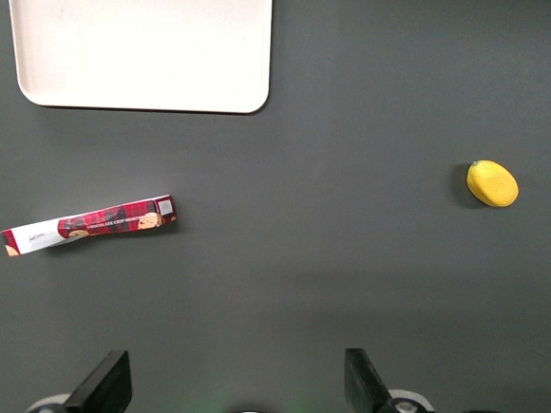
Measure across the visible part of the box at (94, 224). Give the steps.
Actual span ≈ 23.0 cm
Edge pixels: (5, 243), (174, 208)
Span in pixels = √((174 − 5)² + (243 − 208)²) = 173 px
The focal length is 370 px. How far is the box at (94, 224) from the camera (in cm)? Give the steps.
Distance = focal length × actual span / span in pixels = 370 × 23.0 / 173 = 49.2 cm
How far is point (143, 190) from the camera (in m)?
0.558
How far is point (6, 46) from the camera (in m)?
0.507
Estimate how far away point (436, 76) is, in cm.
52.5
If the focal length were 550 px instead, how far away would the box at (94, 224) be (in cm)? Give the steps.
Distance = focal length × actual span / span in pixels = 550 × 23.0 / 173 = 73.1 cm
